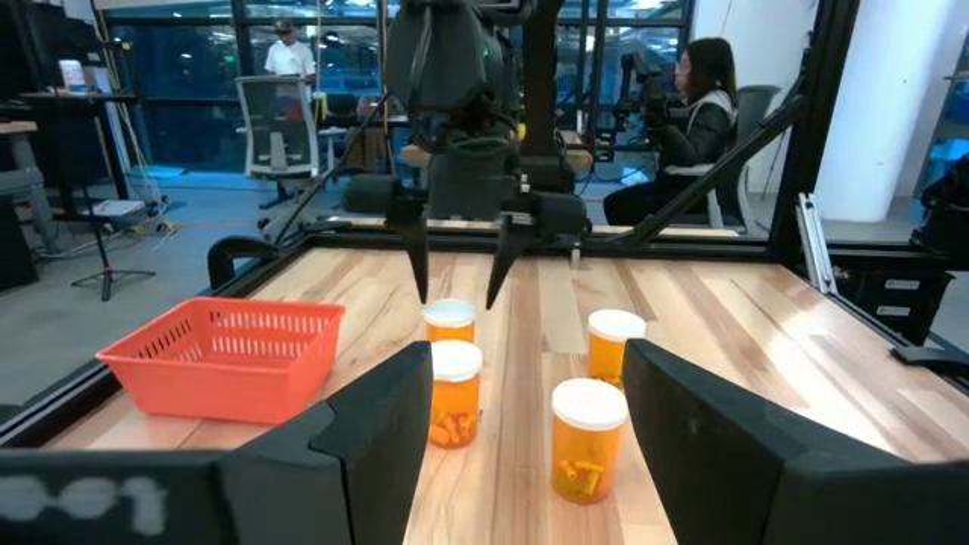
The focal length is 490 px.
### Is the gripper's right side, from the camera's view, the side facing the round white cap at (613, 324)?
yes

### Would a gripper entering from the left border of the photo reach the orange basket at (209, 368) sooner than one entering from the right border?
yes

